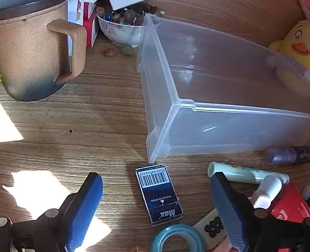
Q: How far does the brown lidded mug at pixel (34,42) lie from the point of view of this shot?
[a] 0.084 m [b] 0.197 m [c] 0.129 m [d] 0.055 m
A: [c]
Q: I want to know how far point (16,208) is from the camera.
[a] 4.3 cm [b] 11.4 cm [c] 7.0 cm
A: [b]
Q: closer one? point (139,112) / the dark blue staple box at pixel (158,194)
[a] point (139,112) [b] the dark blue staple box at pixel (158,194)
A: [b]
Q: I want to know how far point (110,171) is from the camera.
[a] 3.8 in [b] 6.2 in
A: [b]
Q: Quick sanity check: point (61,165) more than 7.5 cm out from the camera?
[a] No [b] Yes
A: [b]
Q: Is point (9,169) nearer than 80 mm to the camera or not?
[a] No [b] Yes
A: [a]
